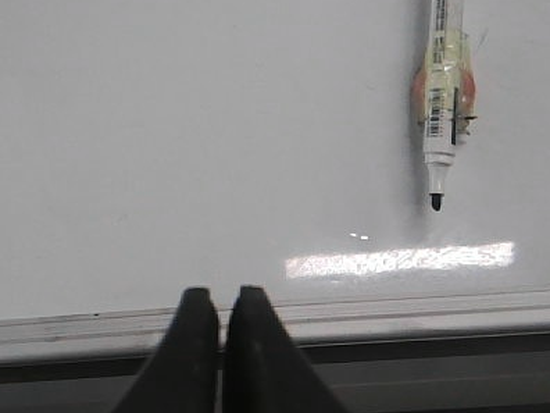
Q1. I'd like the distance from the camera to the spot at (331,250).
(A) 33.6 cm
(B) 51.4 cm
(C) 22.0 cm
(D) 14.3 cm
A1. A

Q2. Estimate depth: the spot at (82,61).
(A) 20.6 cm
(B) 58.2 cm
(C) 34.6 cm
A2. C

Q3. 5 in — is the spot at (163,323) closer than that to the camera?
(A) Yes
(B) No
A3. B

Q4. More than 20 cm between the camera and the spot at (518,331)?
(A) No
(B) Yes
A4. B

